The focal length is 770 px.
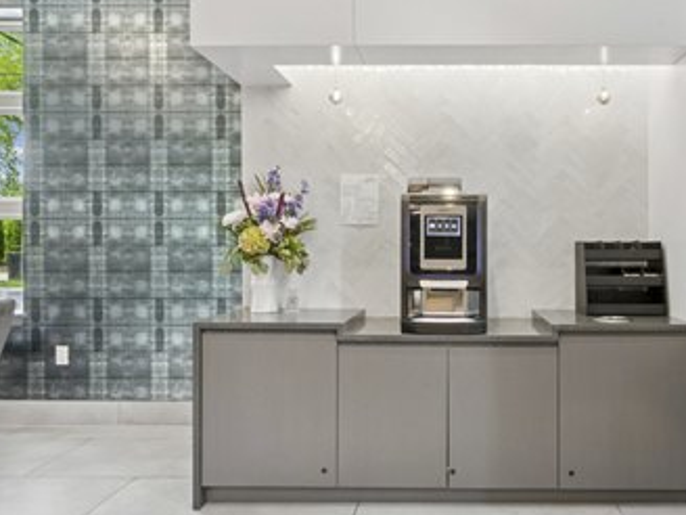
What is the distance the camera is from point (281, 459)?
3442 millimetres

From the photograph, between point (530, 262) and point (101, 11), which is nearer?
point (530, 262)

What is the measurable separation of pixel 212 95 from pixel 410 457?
2792 mm

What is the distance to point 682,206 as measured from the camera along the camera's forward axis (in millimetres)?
3307

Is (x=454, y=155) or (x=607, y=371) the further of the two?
(x=454, y=155)

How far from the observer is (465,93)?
13.1 feet

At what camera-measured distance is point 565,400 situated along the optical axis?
3.26m

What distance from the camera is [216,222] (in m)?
5.04

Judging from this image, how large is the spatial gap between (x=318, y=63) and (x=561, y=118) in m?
1.28

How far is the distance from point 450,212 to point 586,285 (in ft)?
2.52

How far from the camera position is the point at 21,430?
5.16m

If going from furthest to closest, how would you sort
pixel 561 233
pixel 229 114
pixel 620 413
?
pixel 229 114 > pixel 561 233 > pixel 620 413

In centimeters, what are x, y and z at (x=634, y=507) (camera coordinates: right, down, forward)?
(128, 110, 323)

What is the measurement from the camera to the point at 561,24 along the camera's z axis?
10.6 feet

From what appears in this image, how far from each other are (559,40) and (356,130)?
1242 mm

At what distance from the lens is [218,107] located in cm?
506

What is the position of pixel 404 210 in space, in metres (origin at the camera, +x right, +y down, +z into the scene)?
(0.29, -0.22, 3.52)

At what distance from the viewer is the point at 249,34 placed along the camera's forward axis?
134 inches

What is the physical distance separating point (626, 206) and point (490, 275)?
80cm

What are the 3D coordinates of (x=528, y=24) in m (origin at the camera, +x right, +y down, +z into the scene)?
(0.80, -1.01, 3.26)

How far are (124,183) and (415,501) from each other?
2.89m

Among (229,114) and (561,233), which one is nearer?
(561,233)

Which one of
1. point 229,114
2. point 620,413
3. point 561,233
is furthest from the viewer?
point 229,114
